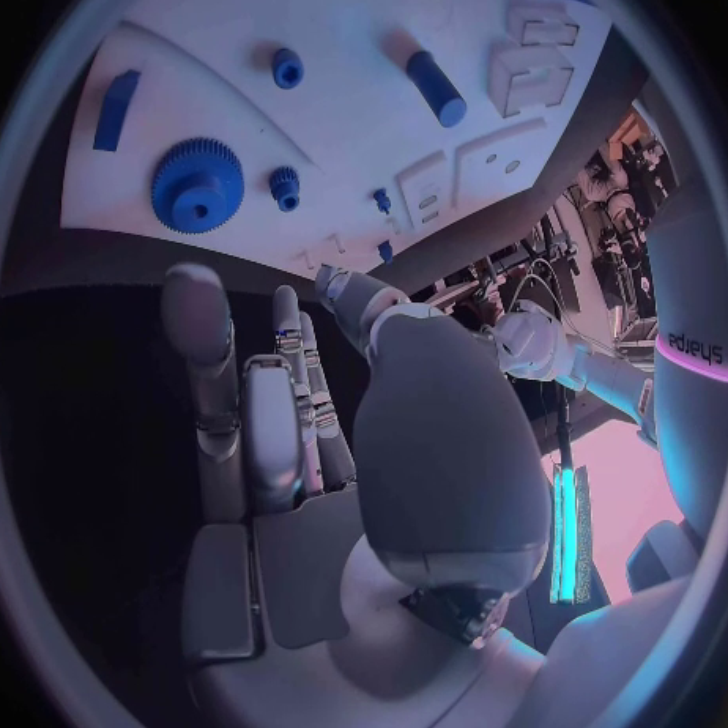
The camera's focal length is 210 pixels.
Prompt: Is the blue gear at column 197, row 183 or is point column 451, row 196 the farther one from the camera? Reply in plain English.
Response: Of the blue gear at column 197, row 183 and point column 451, row 196, the one farther from the camera is point column 451, row 196.

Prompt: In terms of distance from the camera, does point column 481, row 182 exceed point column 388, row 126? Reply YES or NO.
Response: YES

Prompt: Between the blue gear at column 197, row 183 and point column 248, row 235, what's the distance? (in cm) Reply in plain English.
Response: The real-world distance between the blue gear at column 197, row 183 and point column 248, row 235 is approximately 8.6 centimetres.

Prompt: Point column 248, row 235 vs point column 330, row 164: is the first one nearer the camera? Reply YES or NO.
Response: NO

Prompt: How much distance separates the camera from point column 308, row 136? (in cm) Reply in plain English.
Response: The camera is separated from point column 308, row 136 by 10.6 centimetres.

